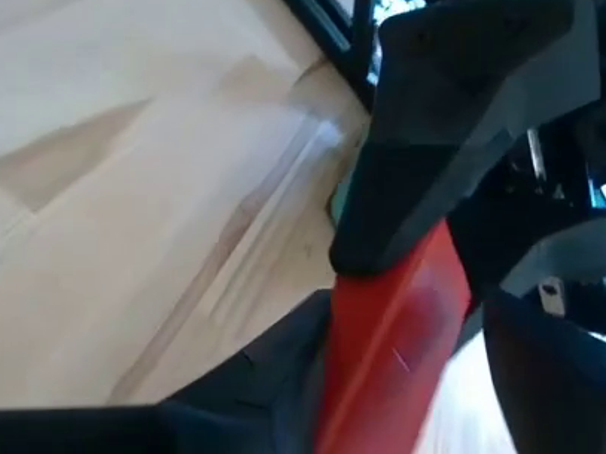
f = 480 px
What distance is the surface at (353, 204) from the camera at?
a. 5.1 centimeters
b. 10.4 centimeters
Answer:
b
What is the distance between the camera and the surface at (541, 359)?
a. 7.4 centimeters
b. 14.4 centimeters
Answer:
a
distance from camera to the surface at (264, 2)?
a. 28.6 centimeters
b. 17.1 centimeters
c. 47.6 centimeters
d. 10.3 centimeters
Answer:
c
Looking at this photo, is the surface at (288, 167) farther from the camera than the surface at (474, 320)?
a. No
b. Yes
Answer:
b
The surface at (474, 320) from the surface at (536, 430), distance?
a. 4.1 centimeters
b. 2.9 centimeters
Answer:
a
